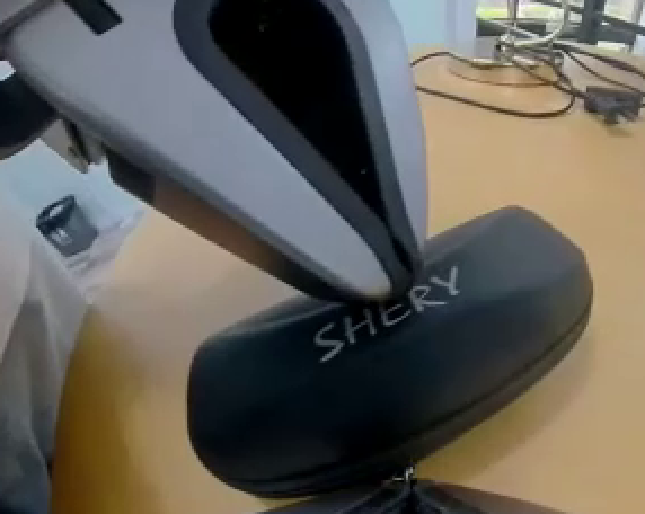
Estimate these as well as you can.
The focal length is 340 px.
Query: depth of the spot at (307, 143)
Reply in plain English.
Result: 0.096 metres.
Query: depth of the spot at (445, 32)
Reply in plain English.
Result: 1.484 metres.
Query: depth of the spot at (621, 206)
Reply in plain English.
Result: 0.176 metres.
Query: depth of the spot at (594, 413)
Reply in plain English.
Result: 0.101 metres.
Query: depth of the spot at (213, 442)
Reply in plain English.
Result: 0.098 metres.
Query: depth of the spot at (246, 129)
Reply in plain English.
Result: 0.088 metres.
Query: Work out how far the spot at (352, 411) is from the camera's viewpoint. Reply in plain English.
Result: Close to 0.085 metres.
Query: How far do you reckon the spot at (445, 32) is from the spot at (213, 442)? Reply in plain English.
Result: Close to 1.904 metres.
